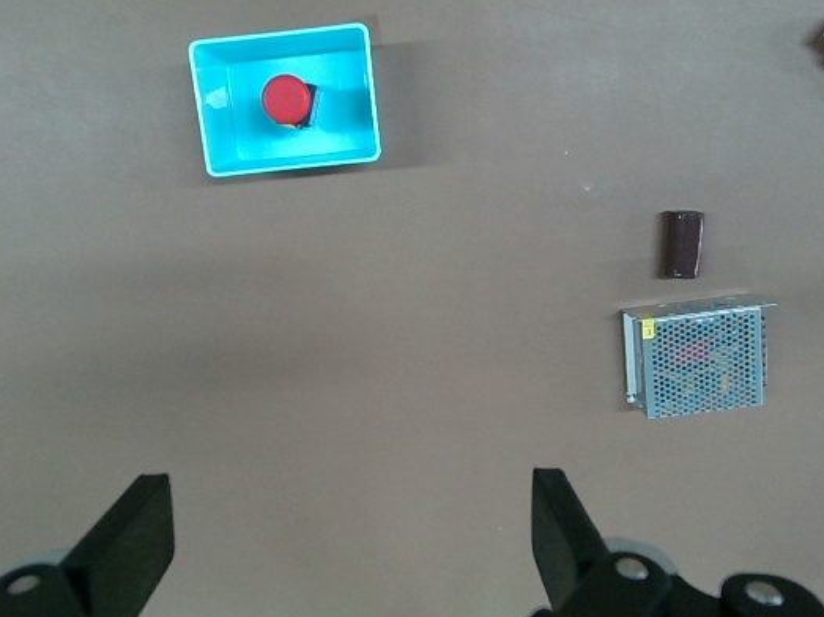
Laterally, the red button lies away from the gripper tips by 3.0 inches to the left.
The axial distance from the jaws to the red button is 13.1 inches.
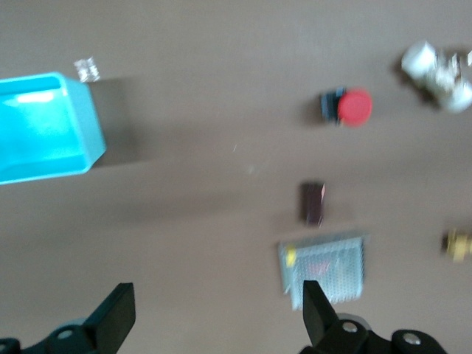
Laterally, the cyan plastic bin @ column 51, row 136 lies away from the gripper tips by 9.5 inches to the left.
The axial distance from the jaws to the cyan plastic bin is 8.9 inches.
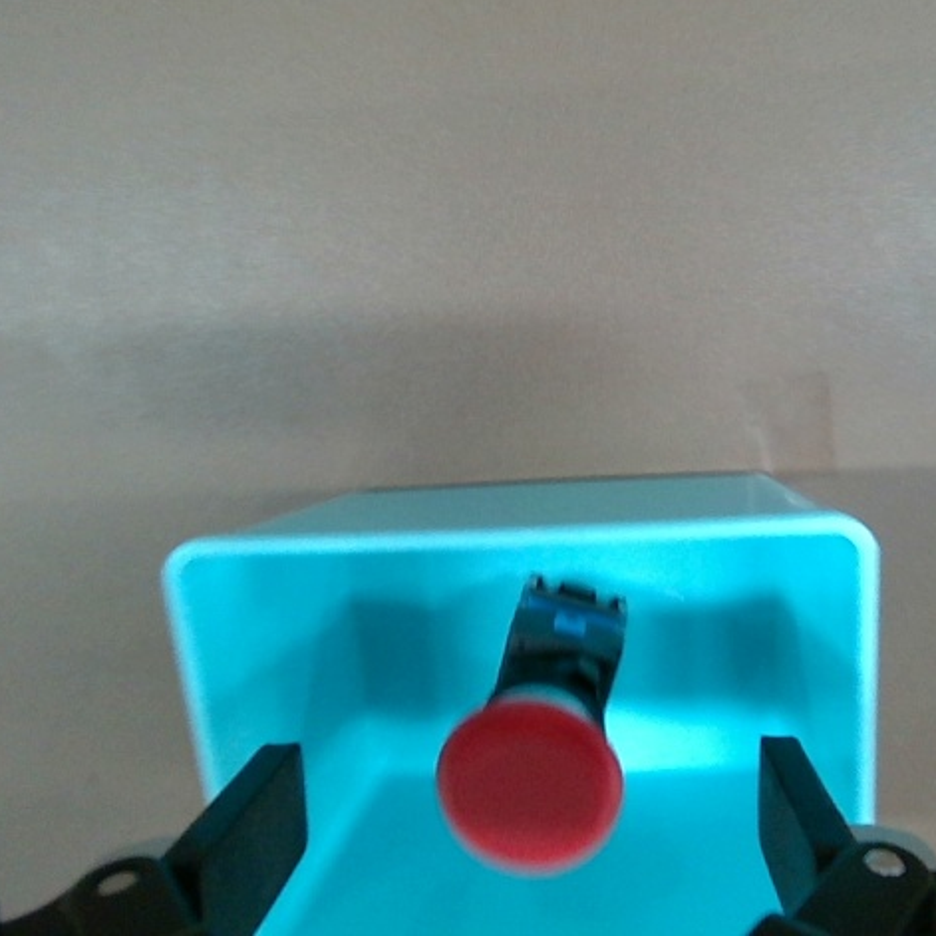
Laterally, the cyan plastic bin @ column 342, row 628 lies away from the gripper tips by 2.4 inches to the left.
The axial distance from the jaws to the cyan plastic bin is 2.6 inches.
